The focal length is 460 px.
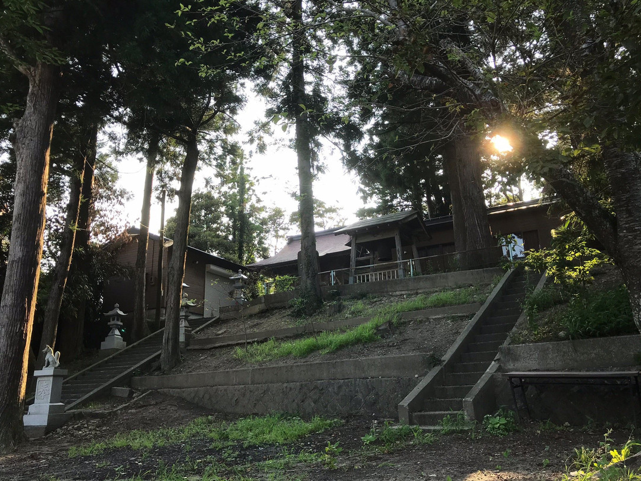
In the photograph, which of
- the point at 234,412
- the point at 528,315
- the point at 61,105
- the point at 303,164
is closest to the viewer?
the point at 528,315

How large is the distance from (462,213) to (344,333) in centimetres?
895

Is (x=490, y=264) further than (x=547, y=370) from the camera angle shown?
Yes

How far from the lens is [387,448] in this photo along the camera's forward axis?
20.2ft

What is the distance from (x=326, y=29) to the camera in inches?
293

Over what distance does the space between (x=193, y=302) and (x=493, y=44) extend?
19.9 meters

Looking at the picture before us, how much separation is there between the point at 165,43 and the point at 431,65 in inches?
328

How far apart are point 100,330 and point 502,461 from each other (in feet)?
69.6

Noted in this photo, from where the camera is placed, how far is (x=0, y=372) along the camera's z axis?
9.21 m

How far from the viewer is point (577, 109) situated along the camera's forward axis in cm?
581

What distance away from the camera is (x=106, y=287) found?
24806mm

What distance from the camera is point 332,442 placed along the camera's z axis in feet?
23.0

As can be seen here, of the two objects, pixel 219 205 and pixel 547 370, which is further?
pixel 219 205

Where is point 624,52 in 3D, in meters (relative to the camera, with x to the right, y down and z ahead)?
(3.71, -2.30, 5.56)

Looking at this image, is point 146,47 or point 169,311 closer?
point 146,47

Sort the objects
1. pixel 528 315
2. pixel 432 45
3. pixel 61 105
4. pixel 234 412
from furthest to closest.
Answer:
pixel 61 105
pixel 234 412
pixel 528 315
pixel 432 45

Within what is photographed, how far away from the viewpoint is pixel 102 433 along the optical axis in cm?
1025

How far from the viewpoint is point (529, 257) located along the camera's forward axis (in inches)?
306

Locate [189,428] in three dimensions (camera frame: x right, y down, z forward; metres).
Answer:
(-2.71, 3.89, 9.44)

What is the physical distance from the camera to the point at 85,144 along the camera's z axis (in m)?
15.9

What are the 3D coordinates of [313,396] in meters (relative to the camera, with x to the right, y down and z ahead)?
(-0.15, 3.34, 9.75)

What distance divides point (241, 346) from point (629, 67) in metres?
12.4

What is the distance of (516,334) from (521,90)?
4172mm
